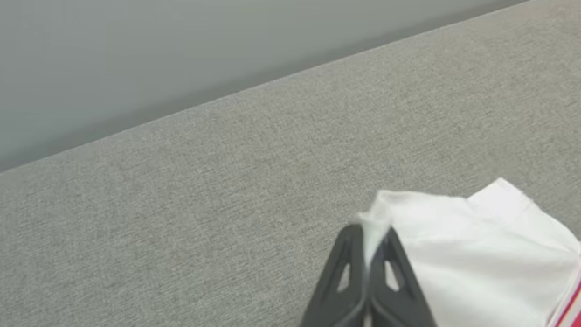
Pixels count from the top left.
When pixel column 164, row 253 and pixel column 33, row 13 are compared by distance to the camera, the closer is pixel column 164, row 253.
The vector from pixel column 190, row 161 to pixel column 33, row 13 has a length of 243 mm.
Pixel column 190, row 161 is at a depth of 268 mm.
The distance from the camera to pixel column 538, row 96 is 275 mm.
